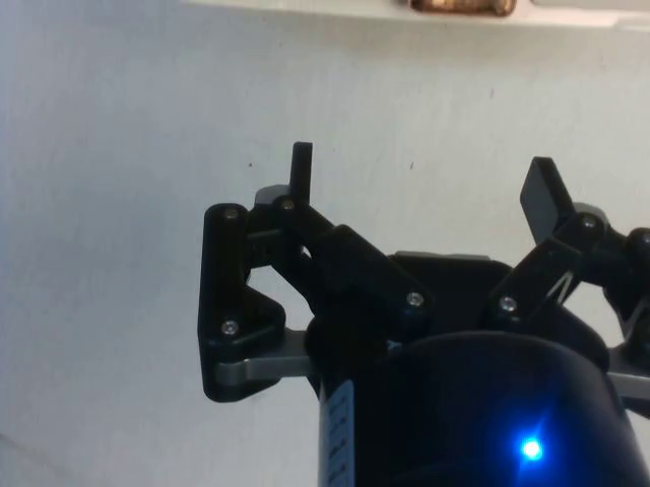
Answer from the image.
**Question:** Report the depth value at the point at 177,246. Give it in centimetres.
**Answer:** 47.5 centimeters.

**Question:** How do the point at 114,152 and the point at 27,426 compare, which is closer to the camera?
**Answer:** The point at 114,152 is closest.

**Question:** Estimate the distance between the camera and the point at 399,31. Give it in centimetres.
**Answer:** It's 40.3 centimeters away.

**Question:** What is the distance between the camera and the point at 167,272 (centimetres)?
**Answer:** It's roughly 48.6 centimeters from the lens.

**Question:** does the camera sit more than 20 centimeters from the point at 564,118
Answer yes or no.
**Answer:** Yes.

